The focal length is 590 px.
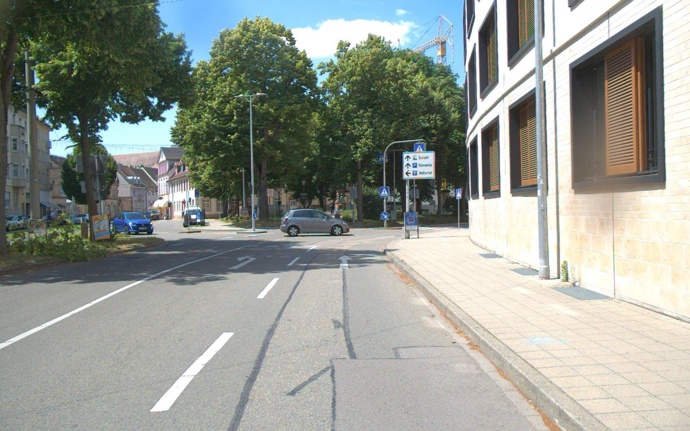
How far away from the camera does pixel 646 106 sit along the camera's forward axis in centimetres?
822

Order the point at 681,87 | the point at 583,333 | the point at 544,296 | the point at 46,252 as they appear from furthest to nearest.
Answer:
the point at 46,252
the point at 544,296
the point at 681,87
the point at 583,333

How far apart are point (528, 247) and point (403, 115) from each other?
42831 mm

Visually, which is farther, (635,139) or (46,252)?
(46,252)

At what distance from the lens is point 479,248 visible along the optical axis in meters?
19.7

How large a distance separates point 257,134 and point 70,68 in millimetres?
25572

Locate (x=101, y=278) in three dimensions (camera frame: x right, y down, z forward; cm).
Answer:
(-525, 130, 1285)

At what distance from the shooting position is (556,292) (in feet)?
30.1

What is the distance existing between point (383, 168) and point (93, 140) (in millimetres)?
36175

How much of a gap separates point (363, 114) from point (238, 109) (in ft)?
35.8

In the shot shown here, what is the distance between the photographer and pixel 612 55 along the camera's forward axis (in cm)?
907

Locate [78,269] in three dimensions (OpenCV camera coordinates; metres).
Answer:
(-6.73, 1.29, 15.08)

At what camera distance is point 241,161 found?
166 feet

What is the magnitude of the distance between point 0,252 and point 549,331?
16480mm

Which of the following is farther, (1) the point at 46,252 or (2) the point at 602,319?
(1) the point at 46,252

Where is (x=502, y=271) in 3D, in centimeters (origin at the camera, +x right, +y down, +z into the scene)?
(328, 112, 1230)

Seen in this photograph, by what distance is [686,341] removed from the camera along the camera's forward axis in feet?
18.5

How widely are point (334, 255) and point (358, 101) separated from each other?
3340 centimetres

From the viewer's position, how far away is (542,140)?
35.9ft

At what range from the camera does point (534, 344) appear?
590cm

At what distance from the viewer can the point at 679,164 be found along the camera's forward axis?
696cm

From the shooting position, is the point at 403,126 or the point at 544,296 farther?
the point at 403,126

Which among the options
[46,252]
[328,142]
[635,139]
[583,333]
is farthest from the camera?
[328,142]
